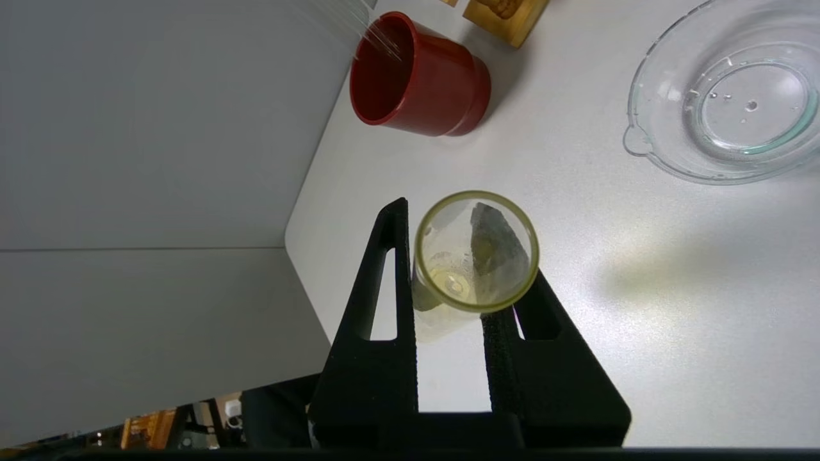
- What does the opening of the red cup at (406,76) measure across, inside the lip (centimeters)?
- 7.7 centimeters
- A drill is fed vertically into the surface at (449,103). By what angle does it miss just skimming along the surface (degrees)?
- 5°
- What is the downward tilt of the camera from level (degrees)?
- 41°
